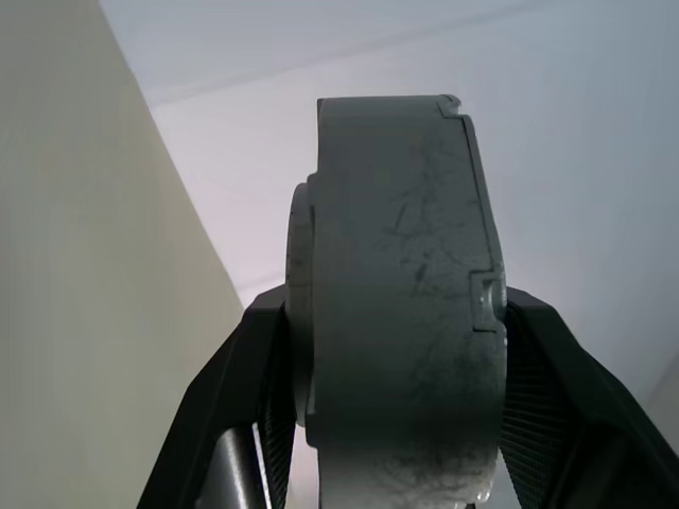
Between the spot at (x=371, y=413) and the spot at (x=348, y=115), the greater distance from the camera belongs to the spot at (x=348, y=115).
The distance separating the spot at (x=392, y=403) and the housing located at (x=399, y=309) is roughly 15 mm.
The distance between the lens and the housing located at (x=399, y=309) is 70 mm.
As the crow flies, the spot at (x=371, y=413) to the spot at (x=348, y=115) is 61 mm.
